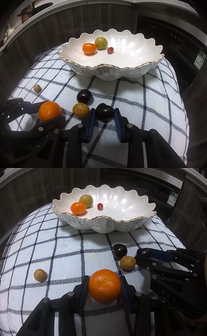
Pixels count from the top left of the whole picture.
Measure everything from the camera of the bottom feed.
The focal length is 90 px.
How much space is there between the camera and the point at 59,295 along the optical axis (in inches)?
4.40

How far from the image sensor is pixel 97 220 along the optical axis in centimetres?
12.7

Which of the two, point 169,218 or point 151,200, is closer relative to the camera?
point 169,218

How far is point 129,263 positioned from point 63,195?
0.924 feet

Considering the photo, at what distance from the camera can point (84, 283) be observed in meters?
0.097

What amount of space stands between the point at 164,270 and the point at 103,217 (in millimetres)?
108

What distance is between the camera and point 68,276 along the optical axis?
5.23 inches

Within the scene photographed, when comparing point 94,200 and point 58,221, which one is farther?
point 94,200

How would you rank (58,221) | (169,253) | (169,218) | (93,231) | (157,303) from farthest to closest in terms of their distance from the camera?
(169,218) → (58,221) → (93,231) → (169,253) → (157,303)

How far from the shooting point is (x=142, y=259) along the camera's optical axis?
135 mm

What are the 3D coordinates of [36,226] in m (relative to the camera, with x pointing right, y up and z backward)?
(-0.213, 0.082, -0.211)

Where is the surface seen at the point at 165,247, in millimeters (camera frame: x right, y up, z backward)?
(156, 14, -180)

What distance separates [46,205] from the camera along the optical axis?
0.313m

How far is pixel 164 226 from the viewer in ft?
0.768

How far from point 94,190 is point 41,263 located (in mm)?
316

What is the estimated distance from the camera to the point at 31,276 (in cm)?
12.2

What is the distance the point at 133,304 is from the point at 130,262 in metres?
0.076
